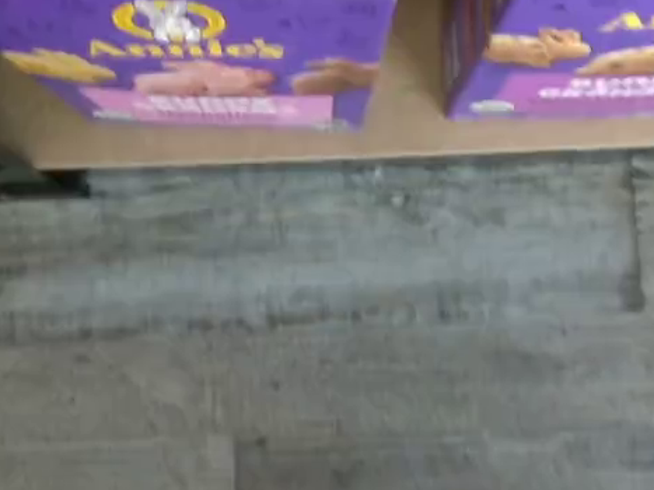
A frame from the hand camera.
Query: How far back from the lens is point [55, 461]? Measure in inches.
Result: 19.1 inches.
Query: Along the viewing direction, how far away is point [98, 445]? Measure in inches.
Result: 19.2 inches.
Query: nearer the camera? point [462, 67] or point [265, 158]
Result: Point [462, 67].
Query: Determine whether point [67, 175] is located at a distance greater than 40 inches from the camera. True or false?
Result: False.
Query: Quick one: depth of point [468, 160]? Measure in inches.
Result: 19.7 inches.
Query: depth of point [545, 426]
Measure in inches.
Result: 19.0 inches.
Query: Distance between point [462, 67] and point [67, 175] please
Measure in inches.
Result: 9.0 inches.
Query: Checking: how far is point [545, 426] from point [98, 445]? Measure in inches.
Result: 10.1 inches.
